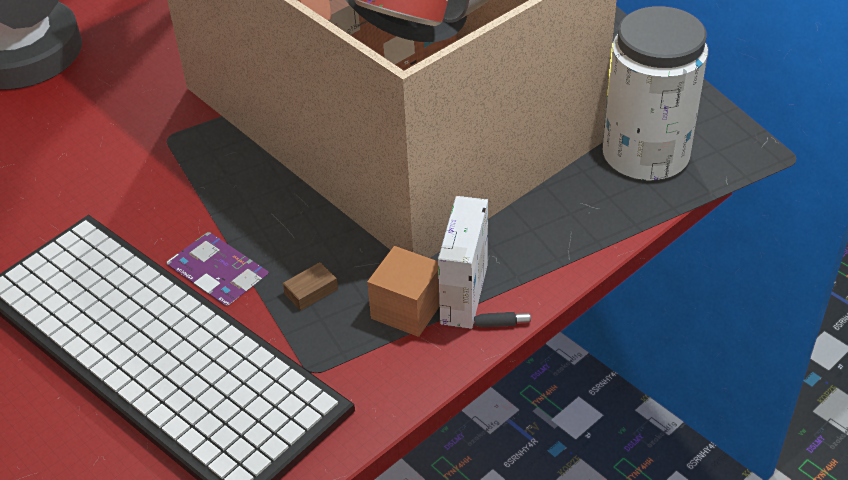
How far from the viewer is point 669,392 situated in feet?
6.45

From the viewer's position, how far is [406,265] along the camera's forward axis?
102.6 cm

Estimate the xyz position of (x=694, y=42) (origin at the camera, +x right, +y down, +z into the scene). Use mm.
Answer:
(247, -180, 1067)

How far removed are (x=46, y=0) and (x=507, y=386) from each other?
3.551ft

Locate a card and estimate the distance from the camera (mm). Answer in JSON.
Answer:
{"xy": [217, 268], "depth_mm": 1097}

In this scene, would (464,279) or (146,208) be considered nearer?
(464,279)

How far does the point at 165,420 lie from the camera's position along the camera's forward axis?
0.96 metres

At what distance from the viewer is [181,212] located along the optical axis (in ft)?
3.79

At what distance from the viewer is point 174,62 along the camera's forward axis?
133.2 cm

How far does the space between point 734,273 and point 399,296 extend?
2.714 feet

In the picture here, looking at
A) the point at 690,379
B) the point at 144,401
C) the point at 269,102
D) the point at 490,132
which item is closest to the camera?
the point at 144,401

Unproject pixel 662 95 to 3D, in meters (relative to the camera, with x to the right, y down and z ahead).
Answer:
(0.220, -0.134, 1.081)

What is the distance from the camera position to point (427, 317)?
1036 mm

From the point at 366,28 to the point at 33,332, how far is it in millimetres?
429

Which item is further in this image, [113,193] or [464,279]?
[113,193]

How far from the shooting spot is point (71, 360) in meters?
1.01

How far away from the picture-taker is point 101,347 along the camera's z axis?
1.01 metres

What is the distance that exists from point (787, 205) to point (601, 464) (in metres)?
0.60

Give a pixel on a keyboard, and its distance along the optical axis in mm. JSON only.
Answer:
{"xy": [168, 357], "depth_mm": 1004}
